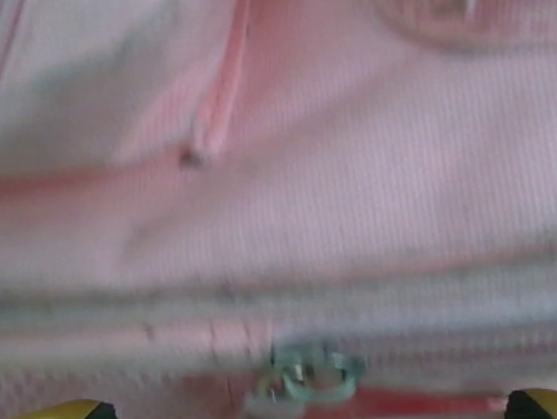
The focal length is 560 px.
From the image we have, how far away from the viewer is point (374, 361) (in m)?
0.078

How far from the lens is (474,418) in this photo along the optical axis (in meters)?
0.098

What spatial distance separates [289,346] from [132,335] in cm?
2.1

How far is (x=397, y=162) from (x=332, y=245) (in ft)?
0.048

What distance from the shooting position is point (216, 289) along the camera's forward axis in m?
0.074

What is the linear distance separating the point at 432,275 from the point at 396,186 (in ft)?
0.041

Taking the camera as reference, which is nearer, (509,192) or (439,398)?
(509,192)

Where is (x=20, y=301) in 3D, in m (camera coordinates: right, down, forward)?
(-0.035, 0.013, 0.077)

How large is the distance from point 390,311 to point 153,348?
3.2 cm

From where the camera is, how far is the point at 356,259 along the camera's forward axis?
0.236 feet

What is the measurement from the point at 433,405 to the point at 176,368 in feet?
0.162

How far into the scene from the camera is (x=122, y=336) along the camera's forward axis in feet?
0.252

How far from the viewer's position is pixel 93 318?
77mm

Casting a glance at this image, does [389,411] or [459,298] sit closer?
[459,298]

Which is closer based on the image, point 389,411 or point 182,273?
point 182,273

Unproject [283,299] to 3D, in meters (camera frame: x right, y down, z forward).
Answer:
(0.001, 0.012, 0.074)

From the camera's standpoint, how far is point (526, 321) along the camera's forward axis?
0.069m

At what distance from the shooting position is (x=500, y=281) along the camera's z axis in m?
0.069

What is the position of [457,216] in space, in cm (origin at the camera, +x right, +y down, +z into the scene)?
(2.3, 0.1, 7.1)

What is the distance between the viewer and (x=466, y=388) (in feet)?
0.296

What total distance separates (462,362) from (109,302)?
0.050m
